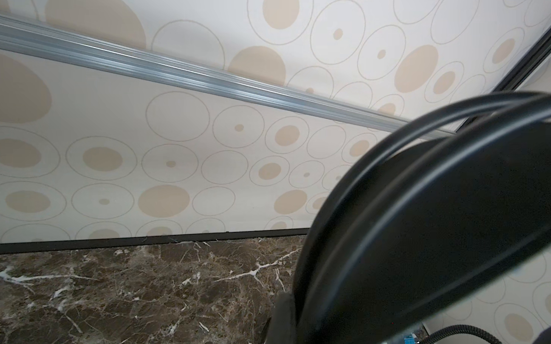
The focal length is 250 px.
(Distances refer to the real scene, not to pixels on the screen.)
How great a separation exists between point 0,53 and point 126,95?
5.25 inches

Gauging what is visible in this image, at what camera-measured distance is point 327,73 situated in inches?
18.98

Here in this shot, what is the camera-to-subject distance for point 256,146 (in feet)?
1.88

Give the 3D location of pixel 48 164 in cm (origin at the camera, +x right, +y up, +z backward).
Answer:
(-38.4, 1.4, -47.6)

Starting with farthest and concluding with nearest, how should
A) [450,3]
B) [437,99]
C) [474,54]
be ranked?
[437,99] > [474,54] > [450,3]

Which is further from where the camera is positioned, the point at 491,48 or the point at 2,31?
the point at 491,48

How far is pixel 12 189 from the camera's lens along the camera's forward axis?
1.609ft

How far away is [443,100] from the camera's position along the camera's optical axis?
618 millimetres

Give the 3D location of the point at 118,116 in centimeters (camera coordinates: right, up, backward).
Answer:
(-25.6, 8.7, -44.7)

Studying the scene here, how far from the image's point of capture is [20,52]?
0.32m

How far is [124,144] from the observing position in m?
0.49

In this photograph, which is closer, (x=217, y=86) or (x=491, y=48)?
(x=217, y=86)

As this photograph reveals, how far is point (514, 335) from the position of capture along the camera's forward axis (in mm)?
597

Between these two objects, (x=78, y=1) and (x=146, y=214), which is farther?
(x=146, y=214)

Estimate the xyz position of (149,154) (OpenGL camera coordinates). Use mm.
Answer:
(-238, 33, -515)

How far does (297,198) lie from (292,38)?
1.440 feet

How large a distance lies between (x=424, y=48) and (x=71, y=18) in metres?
0.59

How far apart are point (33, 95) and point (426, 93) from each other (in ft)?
2.44

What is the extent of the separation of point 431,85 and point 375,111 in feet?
0.52

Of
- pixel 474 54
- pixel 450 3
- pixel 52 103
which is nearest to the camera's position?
pixel 52 103

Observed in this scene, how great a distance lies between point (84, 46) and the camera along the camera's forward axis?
13.24 inches

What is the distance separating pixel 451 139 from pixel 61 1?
17.32 inches

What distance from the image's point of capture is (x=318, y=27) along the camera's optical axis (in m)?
0.41
